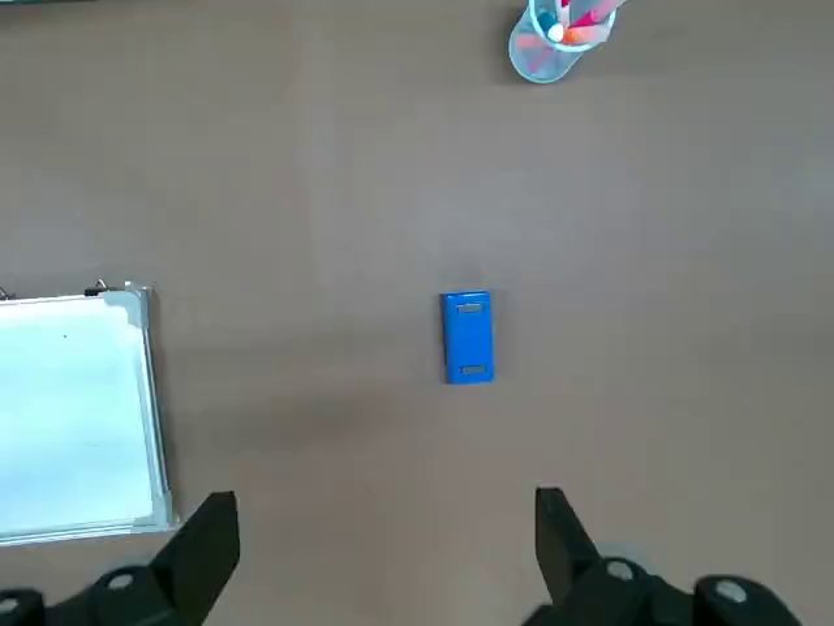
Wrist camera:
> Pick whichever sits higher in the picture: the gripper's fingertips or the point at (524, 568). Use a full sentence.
In the picture, the gripper's fingertips appear higher than the point at (524, 568).
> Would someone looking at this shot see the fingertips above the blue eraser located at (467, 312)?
No.
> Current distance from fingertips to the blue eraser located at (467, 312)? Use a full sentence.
The Euclidean distance from the gripper fingertips to the blue eraser located at (467, 312) is 43.9 cm.
